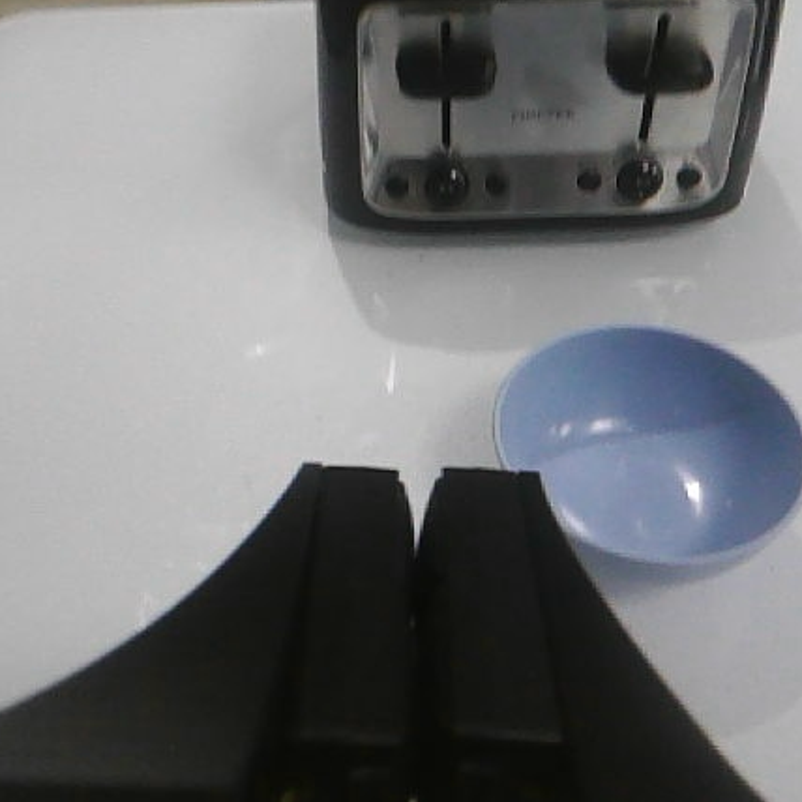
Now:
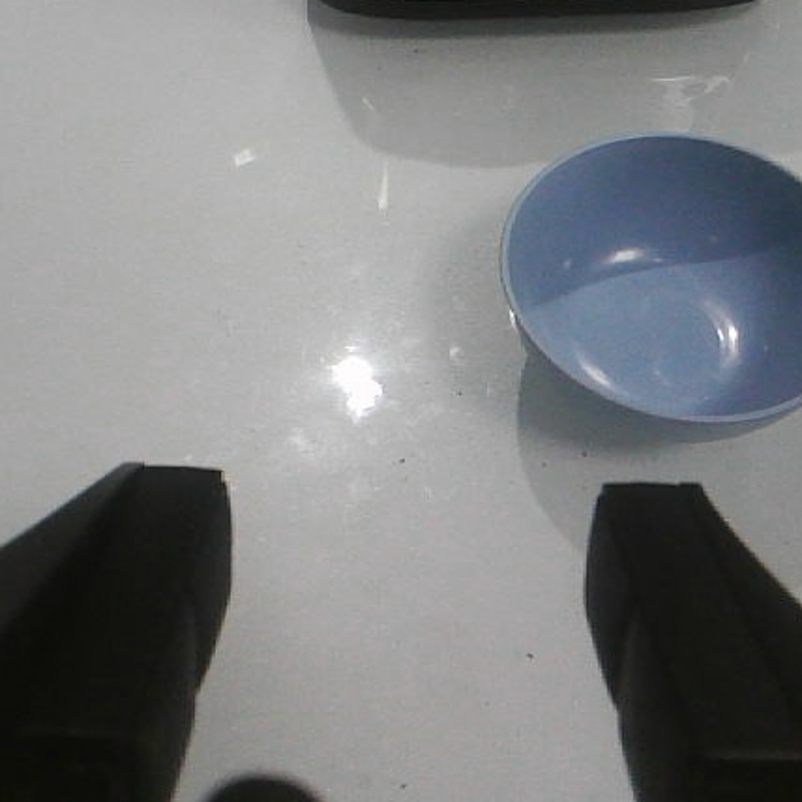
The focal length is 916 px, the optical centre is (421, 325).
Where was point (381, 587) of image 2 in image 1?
hidden
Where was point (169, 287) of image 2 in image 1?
[203, 454]
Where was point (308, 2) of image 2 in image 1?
[329, 219]
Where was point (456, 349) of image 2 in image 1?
hidden
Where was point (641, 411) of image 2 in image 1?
[616, 552]
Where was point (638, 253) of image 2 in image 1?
[613, 424]
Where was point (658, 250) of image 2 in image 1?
[631, 421]
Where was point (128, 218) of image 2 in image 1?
[169, 395]
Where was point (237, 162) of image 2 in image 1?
[262, 349]
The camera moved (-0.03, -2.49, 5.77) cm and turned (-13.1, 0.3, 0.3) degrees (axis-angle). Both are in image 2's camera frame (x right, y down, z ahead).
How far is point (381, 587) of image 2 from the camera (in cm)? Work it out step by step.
In image 1: hidden, so can't triangulate
Depth ≈ 33.6 cm
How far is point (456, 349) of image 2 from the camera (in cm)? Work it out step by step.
In image 1: hidden, so can't triangulate
Depth ≈ 39.3 cm
